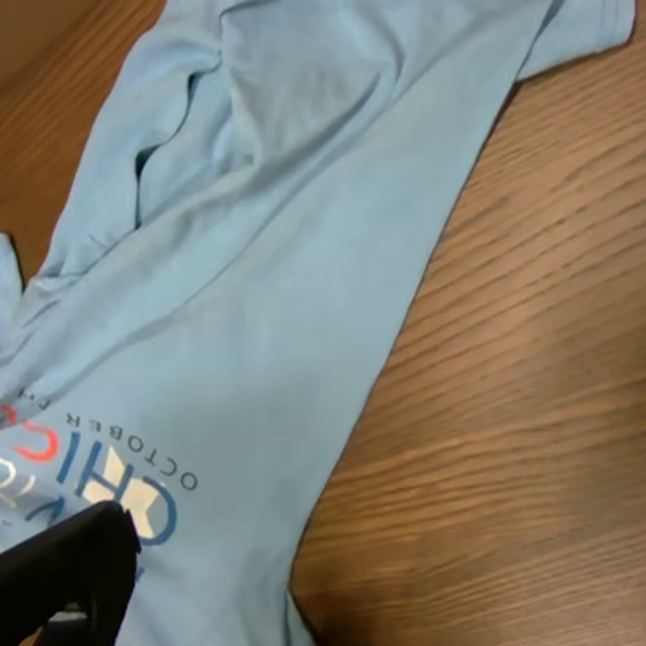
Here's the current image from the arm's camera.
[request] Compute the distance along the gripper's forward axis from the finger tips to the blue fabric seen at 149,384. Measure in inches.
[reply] 12.0
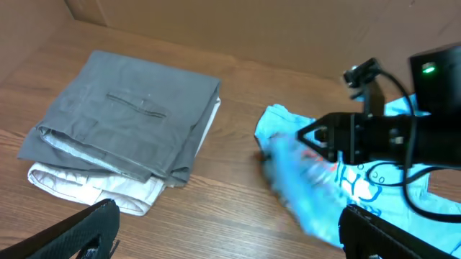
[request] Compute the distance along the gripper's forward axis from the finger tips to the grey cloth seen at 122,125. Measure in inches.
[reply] 12.3
